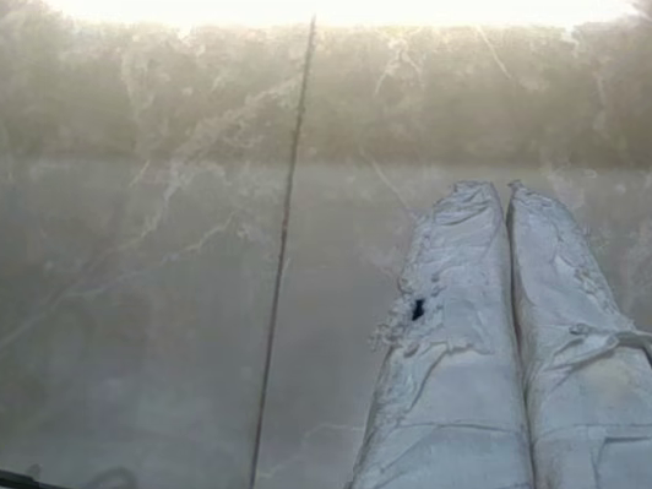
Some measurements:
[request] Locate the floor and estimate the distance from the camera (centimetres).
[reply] 139,219, 75 centimeters
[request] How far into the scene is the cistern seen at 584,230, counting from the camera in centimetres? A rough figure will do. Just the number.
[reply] Cistern not found
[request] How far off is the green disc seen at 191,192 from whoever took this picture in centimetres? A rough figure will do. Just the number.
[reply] Green disc not visible
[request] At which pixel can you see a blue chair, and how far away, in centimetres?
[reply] Not visible
